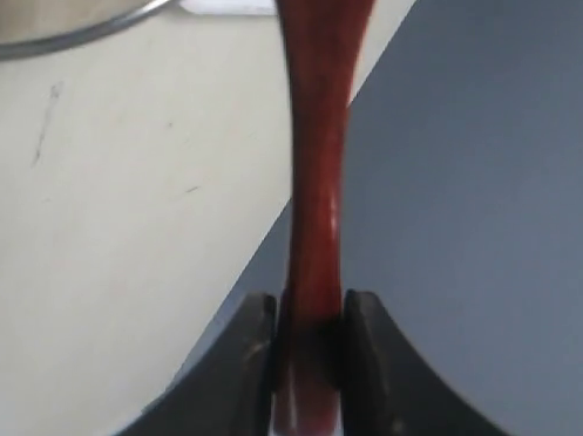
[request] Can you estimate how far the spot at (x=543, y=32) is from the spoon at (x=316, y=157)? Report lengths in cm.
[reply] 62 centimeters
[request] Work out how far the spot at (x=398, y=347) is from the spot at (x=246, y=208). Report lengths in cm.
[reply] 39 centimeters
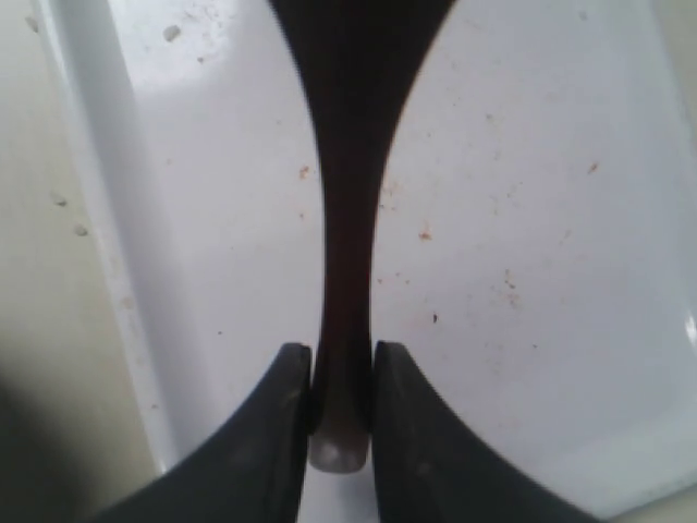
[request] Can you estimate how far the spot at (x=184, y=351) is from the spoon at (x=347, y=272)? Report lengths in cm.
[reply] 9 centimeters
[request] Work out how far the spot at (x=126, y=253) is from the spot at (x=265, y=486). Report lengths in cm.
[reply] 11 centimeters
